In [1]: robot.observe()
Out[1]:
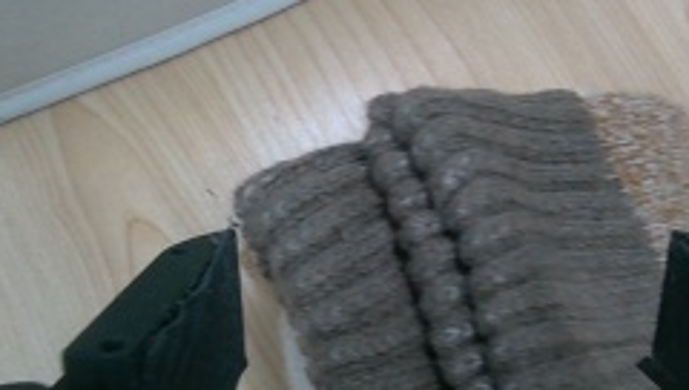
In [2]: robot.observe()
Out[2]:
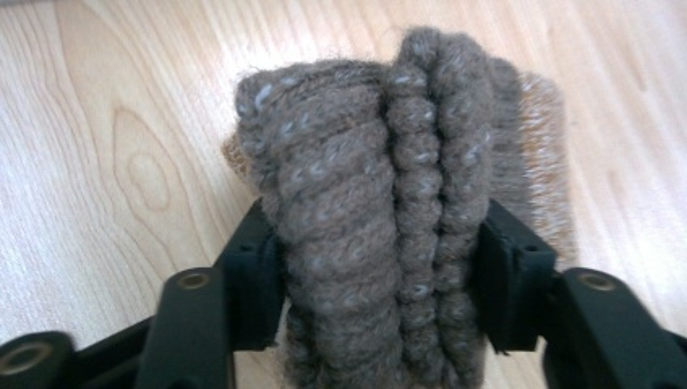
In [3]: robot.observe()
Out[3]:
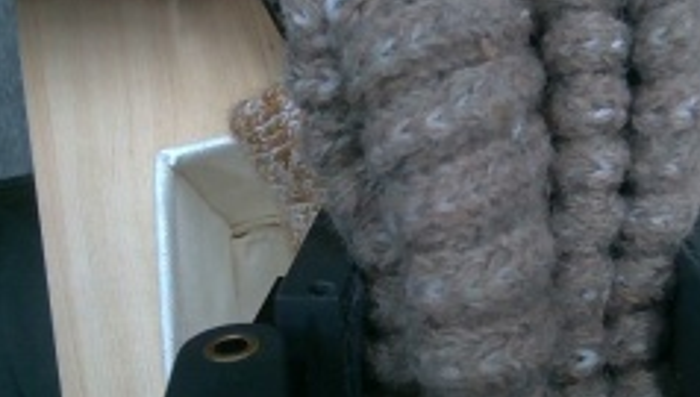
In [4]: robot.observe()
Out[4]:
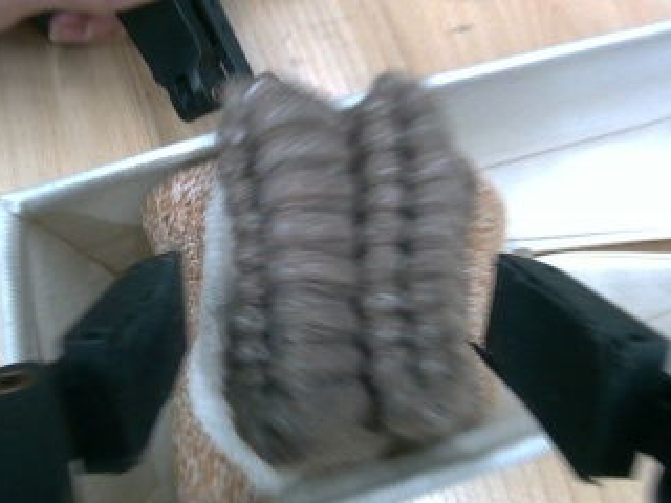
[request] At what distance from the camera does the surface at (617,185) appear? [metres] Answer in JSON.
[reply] {"value_m": 0.245}
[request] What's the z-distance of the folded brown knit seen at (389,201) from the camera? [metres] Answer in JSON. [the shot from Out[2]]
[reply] {"value_m": 0.079}
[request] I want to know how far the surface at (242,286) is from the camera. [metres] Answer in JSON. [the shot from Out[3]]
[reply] {"value_m": 0.289}
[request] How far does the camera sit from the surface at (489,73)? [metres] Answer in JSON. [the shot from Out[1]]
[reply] {"value_m": 0.236}
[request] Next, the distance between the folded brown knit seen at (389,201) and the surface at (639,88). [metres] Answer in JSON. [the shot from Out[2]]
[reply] {"value_m": 0.233}
